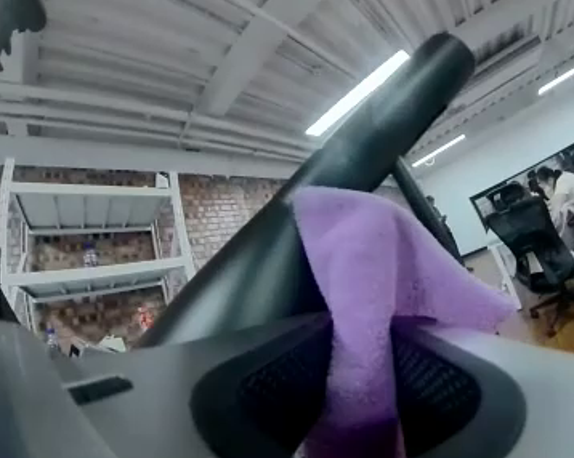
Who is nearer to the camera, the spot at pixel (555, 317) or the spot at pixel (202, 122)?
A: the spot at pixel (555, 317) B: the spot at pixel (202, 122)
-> A
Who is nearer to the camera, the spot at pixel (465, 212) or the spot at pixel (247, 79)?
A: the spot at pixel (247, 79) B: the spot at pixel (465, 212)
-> A
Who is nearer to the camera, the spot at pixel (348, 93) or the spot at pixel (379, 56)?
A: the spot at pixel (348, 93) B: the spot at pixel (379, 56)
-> A
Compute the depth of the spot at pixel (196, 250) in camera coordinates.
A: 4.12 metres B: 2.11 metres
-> B
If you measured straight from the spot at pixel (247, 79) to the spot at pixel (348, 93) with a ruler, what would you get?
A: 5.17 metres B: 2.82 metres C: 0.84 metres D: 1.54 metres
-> C
